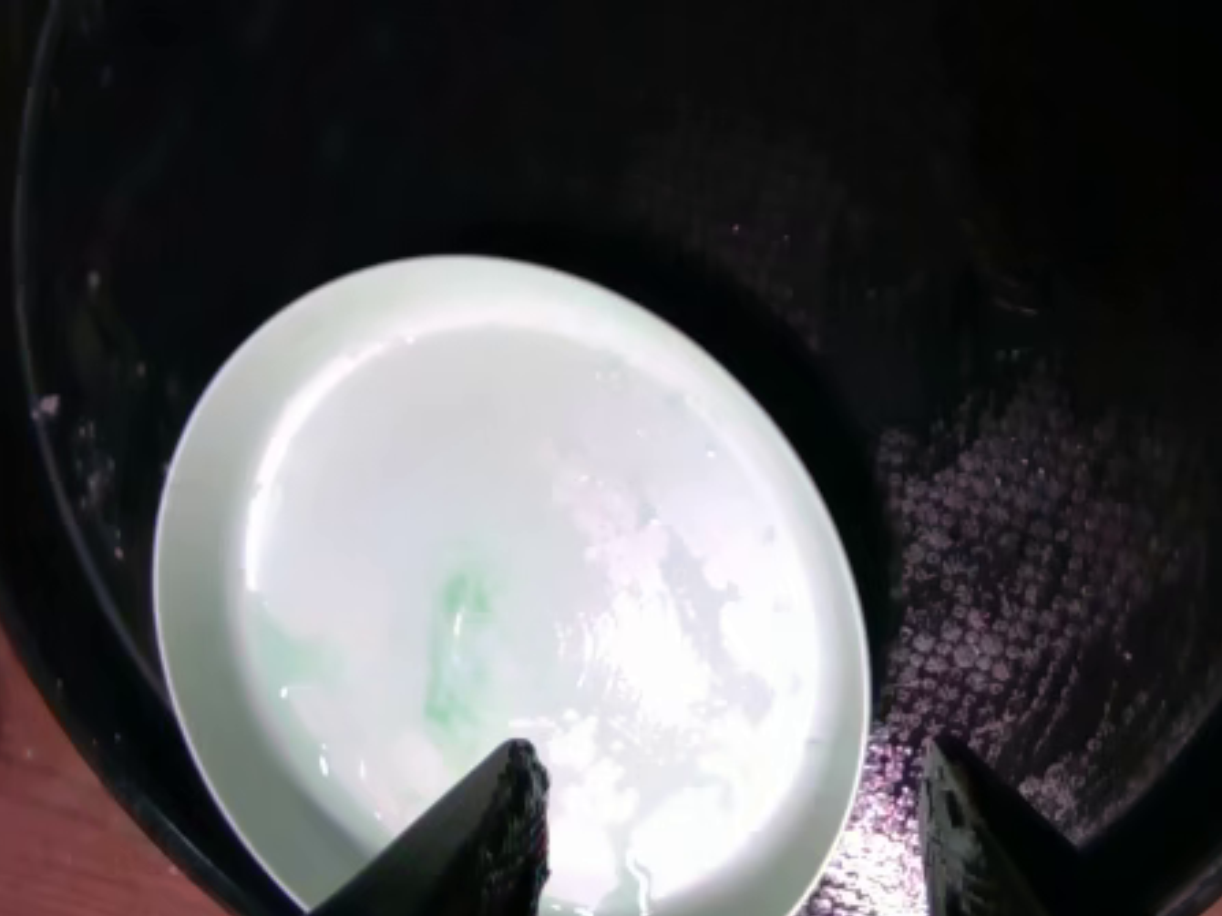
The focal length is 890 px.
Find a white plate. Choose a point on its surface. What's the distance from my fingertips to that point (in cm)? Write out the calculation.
Where the fingertips would meet: at (717, 814), depth ≈ 9.5 cm
White plate: at (498, 545), depth ≈ 21.9 cm
Ahead = object depth - fingertip depth = 21.9 - 9.5 = 12.4 cm
Right of the fingertips ≈ -5.4 cm
Down from the fingertips ≈ -2.1 cm
Distance = sqrt(ahead^2 + right^2 + down^2) = sqrt(12.4^2 + (-5.4)^2 + (-2.1)^2) = 13.7 cm
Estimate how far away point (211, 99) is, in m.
0.22
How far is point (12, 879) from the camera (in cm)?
30.0
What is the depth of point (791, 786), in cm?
21.0
